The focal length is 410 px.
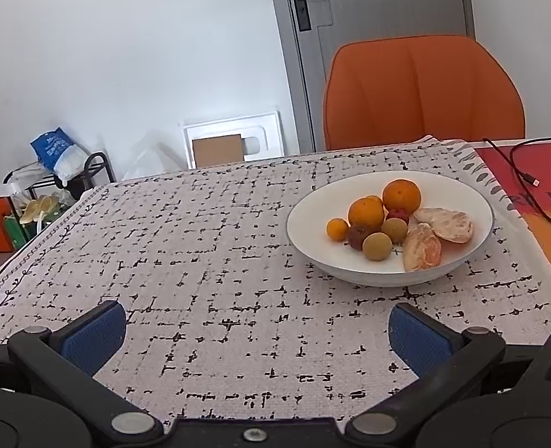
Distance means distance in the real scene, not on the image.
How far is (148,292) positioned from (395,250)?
25.5 cm

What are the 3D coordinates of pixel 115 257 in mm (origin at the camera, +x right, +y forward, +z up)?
(-194, 476, -42)

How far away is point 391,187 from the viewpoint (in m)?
0.442

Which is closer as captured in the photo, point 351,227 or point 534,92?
point 351,227

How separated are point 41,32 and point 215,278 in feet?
6.778

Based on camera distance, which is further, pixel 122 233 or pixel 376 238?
pixel 122 233

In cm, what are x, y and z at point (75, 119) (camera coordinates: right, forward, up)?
(-107.3, 198.0, 55.6)

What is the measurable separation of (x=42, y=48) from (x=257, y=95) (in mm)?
1204

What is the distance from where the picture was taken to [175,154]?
201.0 cm

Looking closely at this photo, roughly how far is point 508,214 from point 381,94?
1.799ft

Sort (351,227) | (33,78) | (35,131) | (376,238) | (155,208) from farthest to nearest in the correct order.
(35,131) → (33,78) → (155,208) → (351,227) → (376,238)

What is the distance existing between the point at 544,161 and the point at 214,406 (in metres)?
0.566

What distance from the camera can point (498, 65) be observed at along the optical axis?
0.808 meters

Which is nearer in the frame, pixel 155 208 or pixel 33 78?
pixel 155 208

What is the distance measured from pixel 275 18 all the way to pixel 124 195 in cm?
133.2

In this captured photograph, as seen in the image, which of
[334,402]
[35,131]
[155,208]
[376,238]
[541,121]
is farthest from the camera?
[35,131]

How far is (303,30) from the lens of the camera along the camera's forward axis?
5.477 ft

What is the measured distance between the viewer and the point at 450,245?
36.7 centimetres

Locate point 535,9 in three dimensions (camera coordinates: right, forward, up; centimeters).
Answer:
(84.8, 99.7, 67.2)

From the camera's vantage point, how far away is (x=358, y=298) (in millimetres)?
353

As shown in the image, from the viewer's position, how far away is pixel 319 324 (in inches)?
13.10

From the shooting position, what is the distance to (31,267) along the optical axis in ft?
1.603

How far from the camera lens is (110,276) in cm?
44.8
